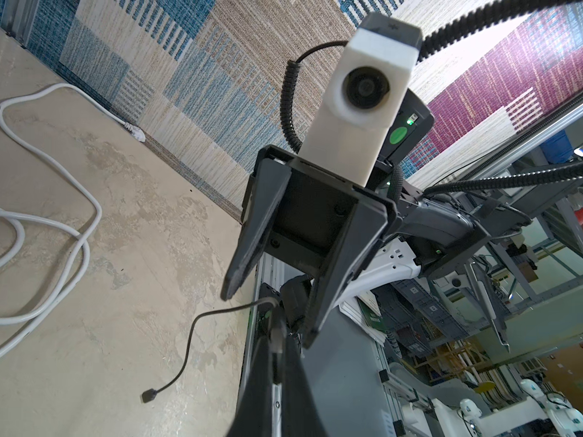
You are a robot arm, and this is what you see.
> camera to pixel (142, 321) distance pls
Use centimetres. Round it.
35
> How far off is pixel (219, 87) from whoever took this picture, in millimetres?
579
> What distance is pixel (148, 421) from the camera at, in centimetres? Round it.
30
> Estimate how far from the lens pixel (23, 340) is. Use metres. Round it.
0.25
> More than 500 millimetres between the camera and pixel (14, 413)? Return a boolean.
False
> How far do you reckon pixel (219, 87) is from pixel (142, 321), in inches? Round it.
20
